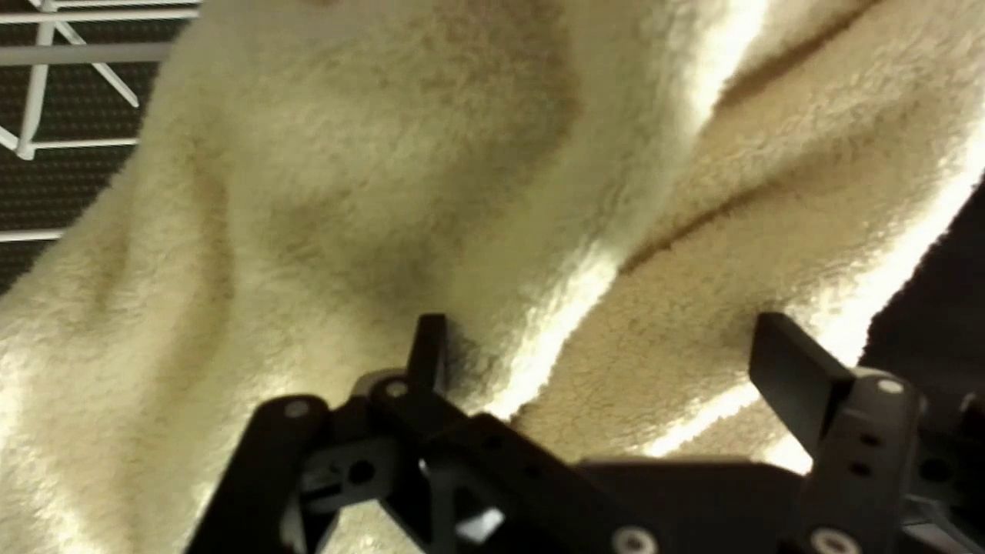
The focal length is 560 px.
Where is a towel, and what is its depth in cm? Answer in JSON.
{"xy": [324, 193], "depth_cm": 14.0}
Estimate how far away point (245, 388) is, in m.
0.166
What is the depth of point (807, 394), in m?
0.132
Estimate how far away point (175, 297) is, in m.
0.161
